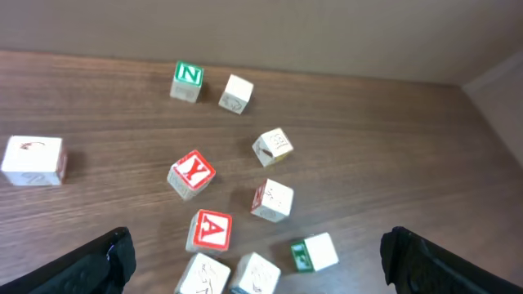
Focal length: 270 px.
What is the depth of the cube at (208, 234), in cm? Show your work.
Physical span: about 3.3 cm
Opposite edges: (206, 252), (213, 211)
Span in the image = sqrt((213 - 206)^2 + (252 - 211)^2) = 42 px
Distance = focal length * physical span / span in the image = 270 * 3.3 / 42 = 21.2 cm
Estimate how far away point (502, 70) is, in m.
0.641
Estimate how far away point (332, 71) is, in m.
0.468
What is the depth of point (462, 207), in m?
0.439
